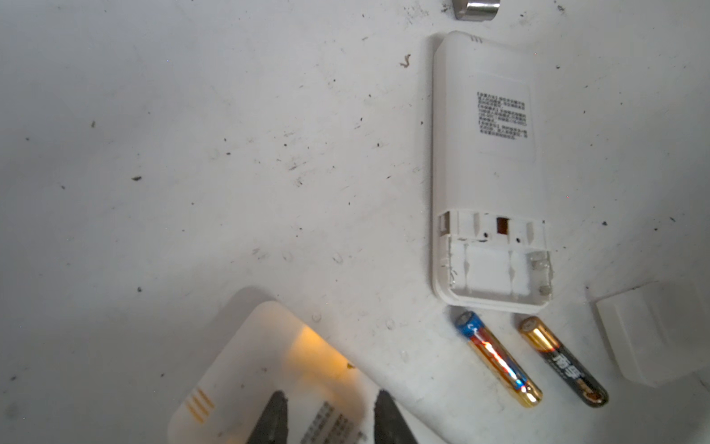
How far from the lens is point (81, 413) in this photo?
0.090 meters

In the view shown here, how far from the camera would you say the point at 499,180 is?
0.140m

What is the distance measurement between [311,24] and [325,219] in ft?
0.307

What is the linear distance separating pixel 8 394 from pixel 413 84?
19.8 centimetres

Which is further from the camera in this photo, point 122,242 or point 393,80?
point 393,80

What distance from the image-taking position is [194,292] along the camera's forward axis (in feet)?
0.356

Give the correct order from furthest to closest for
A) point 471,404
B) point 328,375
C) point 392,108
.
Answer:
point 392,108
point 471,404
point 328,375

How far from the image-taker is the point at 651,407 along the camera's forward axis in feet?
0.499

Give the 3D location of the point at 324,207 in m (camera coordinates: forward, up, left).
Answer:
(0.129, 0.006, 0.014)

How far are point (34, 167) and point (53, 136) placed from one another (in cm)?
1.3

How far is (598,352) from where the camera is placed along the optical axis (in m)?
0.152

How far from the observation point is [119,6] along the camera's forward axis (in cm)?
12.8

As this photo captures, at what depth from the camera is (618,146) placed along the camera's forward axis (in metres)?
0.188

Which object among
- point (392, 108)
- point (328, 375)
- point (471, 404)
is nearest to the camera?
point (328, 375)

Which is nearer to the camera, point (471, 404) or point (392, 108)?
point (471, 404)

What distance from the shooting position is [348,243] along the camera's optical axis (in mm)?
129

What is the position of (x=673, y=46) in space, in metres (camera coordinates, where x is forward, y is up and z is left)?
(0.228, 0.111, -0.215)

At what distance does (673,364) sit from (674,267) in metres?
0.051

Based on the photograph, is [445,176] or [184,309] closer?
[184,309]

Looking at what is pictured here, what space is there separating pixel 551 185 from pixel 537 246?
0.045 meters

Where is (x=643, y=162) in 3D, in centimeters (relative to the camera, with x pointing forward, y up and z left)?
(19.1, 3.2, -16.6)

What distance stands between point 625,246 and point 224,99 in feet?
0.697

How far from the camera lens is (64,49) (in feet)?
0.383
